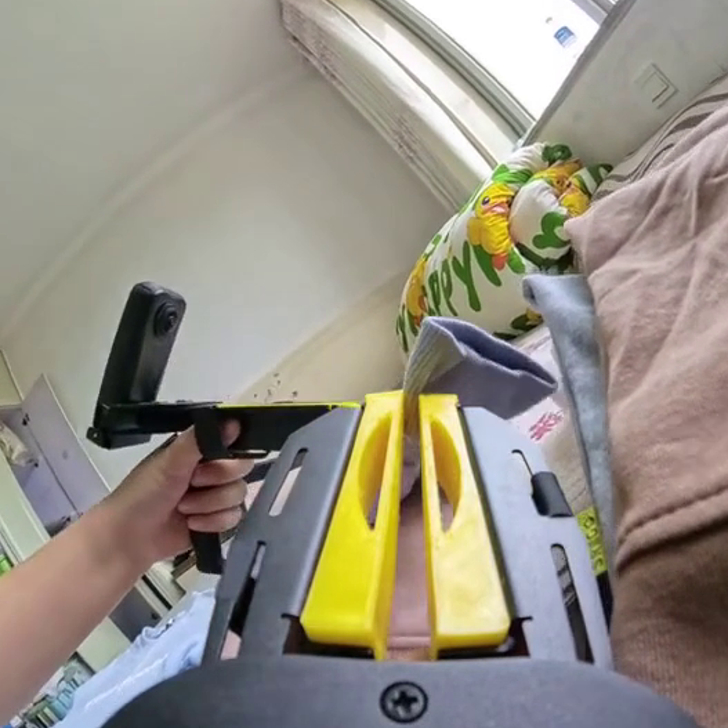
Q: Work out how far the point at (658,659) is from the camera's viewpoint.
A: About 5.7 cm
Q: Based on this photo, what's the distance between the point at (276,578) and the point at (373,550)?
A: About 1.9 cm
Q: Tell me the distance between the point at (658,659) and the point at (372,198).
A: About 242.9 cm
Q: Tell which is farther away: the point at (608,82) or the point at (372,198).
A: The point at (372,198)
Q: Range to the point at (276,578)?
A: About 6.4 cm
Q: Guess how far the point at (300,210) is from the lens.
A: About 228.0 cm
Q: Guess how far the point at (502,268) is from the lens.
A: About 94.4 cm
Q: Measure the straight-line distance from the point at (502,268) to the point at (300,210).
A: About 167.7 cm
